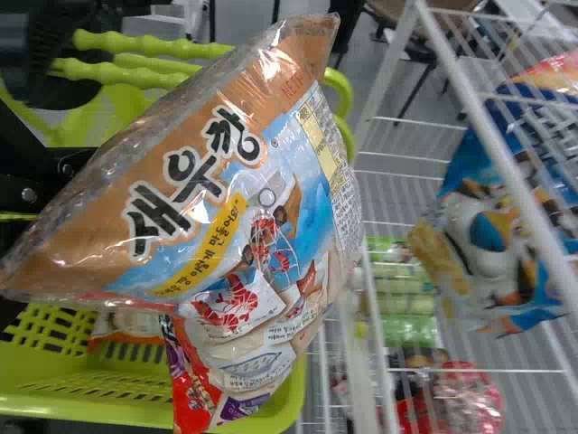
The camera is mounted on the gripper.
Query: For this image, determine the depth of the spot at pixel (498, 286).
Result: Seen from the camera, the spot at pixel (498, 286) lies at a depth of 41.4 centimetres.
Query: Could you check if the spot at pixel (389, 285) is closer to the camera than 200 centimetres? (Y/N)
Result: Y
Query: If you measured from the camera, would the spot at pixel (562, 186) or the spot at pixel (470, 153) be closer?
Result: Of the spot at pixel (562, 186) and the spot at pixel (470, 153), the camera is closer to the spot at pixel (562, 186).
